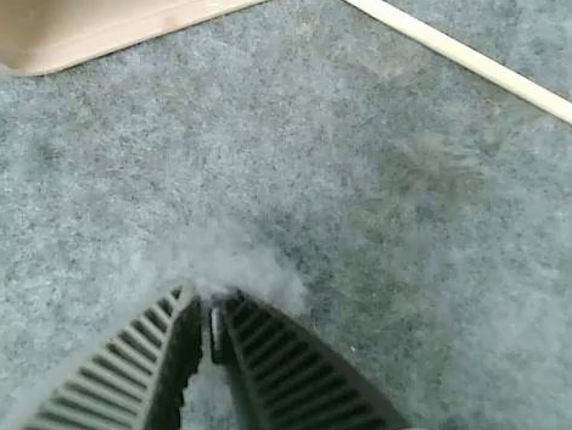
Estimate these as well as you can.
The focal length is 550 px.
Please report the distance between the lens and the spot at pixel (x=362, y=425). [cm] 8.7 centimetres.
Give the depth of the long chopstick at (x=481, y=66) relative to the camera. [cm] 17.9 centimetres.
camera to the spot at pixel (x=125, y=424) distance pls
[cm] 8.5 centimetres.
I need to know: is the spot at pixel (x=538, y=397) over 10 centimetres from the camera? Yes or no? Yes.
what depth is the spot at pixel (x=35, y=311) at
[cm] 15.2 centimetres.
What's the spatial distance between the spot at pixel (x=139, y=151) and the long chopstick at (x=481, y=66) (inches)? 4.3 inches.
